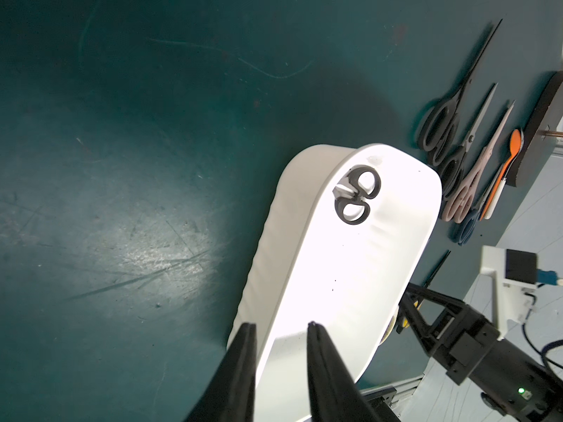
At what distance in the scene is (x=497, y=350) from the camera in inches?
9.66

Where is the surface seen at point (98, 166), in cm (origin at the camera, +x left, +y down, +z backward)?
(10.0, -2.3, -12.9)

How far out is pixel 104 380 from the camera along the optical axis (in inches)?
6.96

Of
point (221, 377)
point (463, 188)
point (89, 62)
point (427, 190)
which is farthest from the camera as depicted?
point (463, 188)

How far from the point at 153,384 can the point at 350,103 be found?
0.281 m

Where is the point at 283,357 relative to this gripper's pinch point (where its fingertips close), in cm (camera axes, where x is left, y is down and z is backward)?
(-0.2, 10.6, -17.3)

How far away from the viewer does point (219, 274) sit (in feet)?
0.645

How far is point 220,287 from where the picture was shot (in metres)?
0.202

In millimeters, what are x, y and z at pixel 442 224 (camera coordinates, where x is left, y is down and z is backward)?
(-276, 22, -404)

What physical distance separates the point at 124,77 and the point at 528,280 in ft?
1.242

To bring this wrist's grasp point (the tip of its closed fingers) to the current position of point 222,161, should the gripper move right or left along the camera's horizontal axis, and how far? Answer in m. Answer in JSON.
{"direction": "left", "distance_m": 0.042}

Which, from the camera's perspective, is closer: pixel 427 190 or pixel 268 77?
pixel 268 77

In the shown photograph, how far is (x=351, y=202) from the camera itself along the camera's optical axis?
0.231 meters

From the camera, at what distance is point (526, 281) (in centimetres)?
24.0

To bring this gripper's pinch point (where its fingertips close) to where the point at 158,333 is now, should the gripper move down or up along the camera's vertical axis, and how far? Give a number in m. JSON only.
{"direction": "down", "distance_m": 0.041}

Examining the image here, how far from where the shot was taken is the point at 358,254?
0.272m

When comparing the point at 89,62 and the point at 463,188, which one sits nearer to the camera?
the point at 89,62

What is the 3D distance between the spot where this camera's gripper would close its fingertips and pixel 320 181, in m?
0.079

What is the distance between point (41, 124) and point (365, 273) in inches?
11.04

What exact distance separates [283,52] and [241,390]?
17.5 centimetres

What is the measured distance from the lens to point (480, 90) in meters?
0.315

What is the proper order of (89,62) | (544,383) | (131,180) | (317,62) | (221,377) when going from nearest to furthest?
1. (221,377)
2. (89,62)
3. (131,180)
4. (317,62)
5. (544,383)

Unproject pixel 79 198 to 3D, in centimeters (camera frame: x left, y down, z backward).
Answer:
(11.1, -0.6, -13.0)

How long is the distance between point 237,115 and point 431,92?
0.756 ft

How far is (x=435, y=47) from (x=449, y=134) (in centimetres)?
10.9

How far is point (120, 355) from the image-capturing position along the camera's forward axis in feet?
0.580

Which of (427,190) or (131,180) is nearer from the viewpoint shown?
(131,180)
